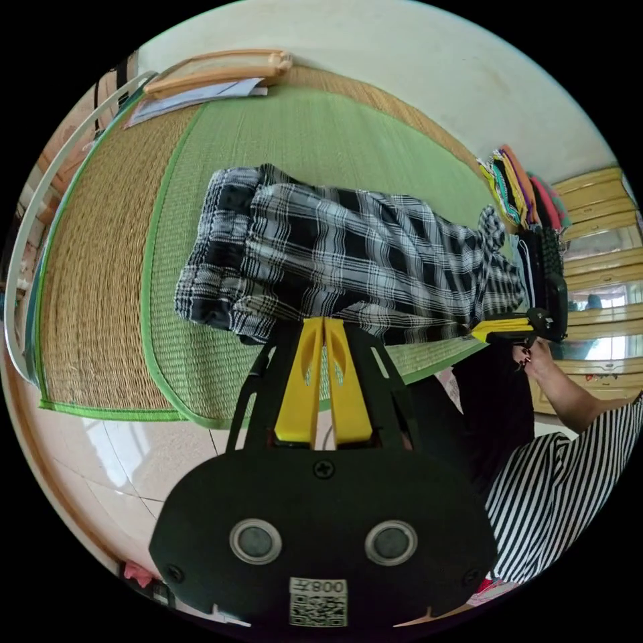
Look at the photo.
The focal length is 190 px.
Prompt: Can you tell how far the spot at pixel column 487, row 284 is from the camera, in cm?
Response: 35.9 cm.

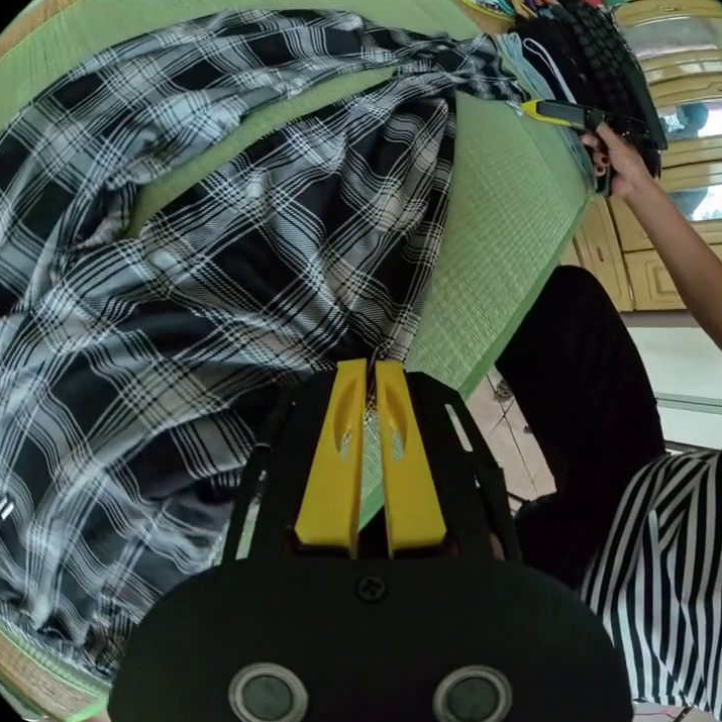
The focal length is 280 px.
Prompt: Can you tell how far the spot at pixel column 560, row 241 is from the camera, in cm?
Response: 30.3 cm.

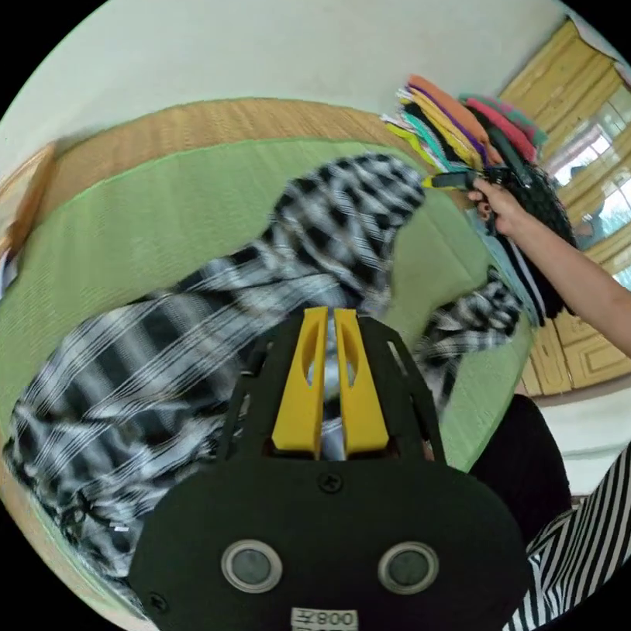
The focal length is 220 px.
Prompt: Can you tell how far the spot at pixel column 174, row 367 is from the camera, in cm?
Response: 19.9 cm.

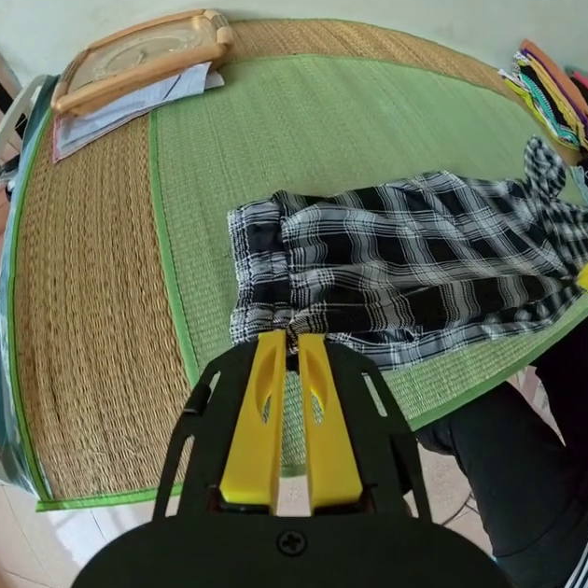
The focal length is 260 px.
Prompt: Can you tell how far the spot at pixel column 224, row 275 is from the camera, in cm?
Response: 27.4 cm.

